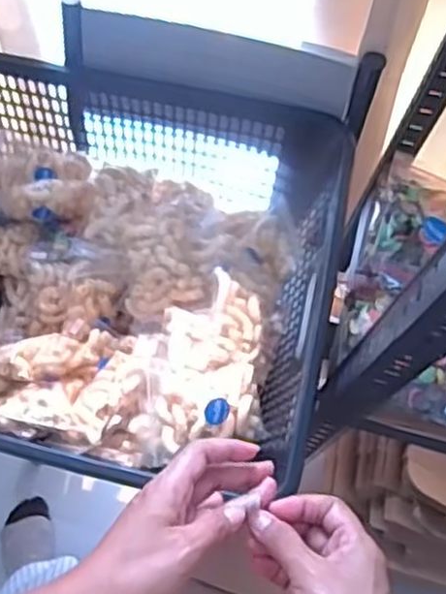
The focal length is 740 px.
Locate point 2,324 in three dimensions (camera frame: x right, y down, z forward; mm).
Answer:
(-278, 34, 909)

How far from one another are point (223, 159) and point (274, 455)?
0.362m

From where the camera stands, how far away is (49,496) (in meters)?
1.244

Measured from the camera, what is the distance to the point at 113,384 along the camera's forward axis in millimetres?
792

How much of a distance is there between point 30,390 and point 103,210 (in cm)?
23.4

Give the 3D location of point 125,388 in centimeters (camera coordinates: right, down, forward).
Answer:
(-10.5, 9.7, 78.6)

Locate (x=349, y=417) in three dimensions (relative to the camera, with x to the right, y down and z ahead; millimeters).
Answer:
(124, 119, 762)

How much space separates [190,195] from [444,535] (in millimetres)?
625

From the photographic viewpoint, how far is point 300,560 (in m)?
0.451

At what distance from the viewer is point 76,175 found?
0.914 m

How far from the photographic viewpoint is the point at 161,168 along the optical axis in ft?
2.972

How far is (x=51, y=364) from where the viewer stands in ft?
2.595

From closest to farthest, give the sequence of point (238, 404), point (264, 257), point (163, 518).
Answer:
point (163, 518), point (238, 404), point (264, 257)

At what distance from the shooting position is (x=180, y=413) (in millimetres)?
746

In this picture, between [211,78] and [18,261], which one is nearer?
[211,78]

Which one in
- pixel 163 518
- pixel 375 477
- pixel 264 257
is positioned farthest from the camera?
pixel 375 477

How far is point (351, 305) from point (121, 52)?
0.362m

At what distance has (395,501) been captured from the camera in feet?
3.670

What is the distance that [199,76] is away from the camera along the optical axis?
0.791 metres

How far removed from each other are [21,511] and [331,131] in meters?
0.830

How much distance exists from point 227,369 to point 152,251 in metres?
0.158

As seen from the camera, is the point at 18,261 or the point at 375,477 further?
the point at 375,477

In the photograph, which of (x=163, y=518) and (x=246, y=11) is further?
(x=246, y=11)
